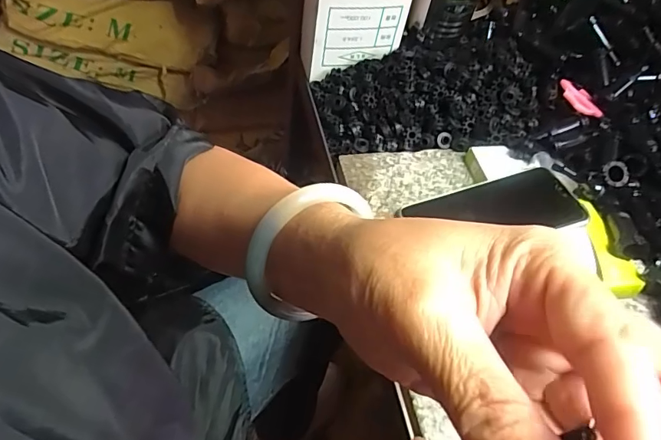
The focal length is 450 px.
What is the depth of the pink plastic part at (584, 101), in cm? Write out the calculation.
Edges: (561, 79), (598, 118)
Actual span ≈ 6.2 cm
Apparent span = √((598 − 561)² + (118 − 79)²) = 54 px
Distance from the camera = focal length × actual span ÷ apparent span = 450 × 6.2 ÷ 54 = 51.7 cm
